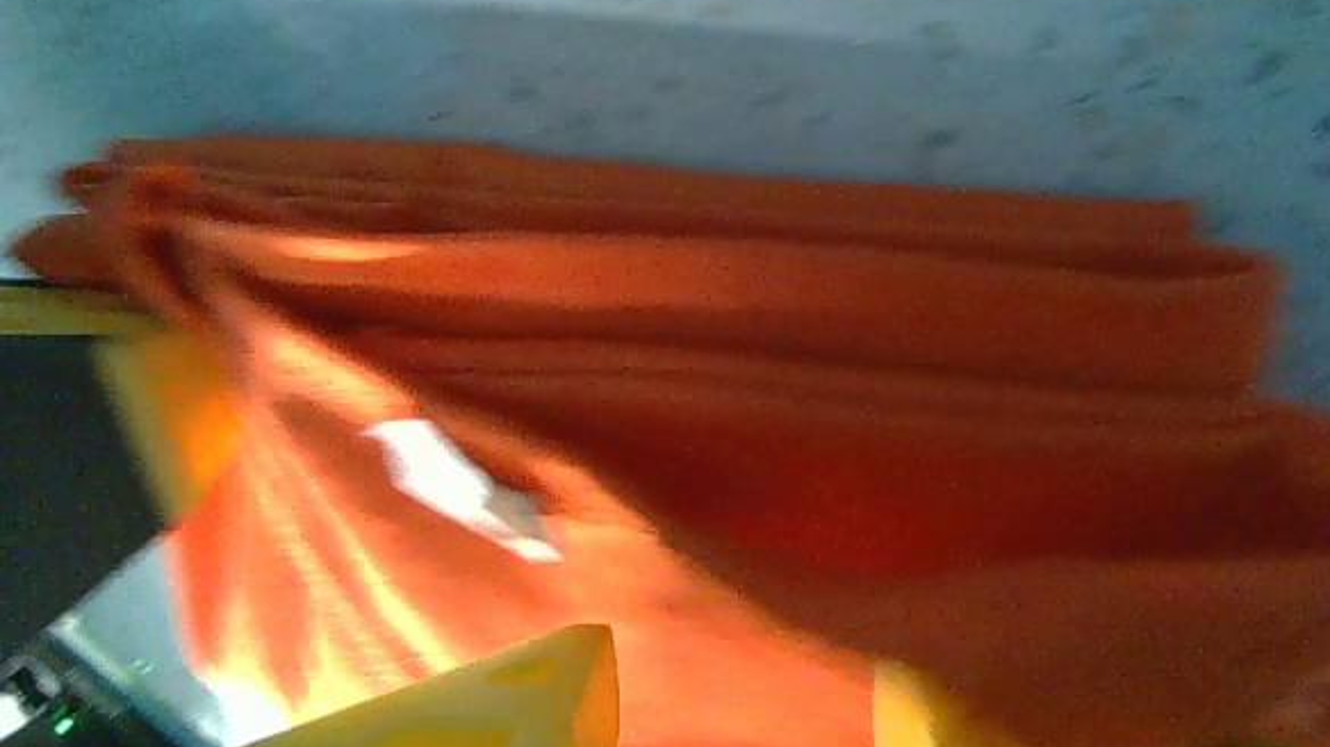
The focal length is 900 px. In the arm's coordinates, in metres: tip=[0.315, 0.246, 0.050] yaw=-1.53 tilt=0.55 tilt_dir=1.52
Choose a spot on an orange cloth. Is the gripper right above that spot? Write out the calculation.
Orange cloth: pixel (827, 427)
Spot straight below the gripper: (795, 609)
Gap right in the picture ≈ -0.002 m
Gap up in the picture ≈ 0.018 m
Picture right, in the arm's axes = (cos(yaw), sin(yaw)) = (cos(-1.53), sin(-1.53)) = (0.041, -0.999)
Picture up, in the arm's axes = (-sin(yaw), cos(yaw)) = (0.999, 0.041)
Move = gap right × picture right + gap up × picture up = -0.002 × (0.041, -0.999) + 0.018 × (0.999, 0.041) = (0.018, 0.003) m
Goal = tip + move = (0.315, 0.246) + (0.018, 0.003) = (0.333, 0.249) m
Length of the move = √(0.018² + 0.003²) = 0.018 m
Lined up (within 0.02 m)? 0.018 < 0.02, so yes
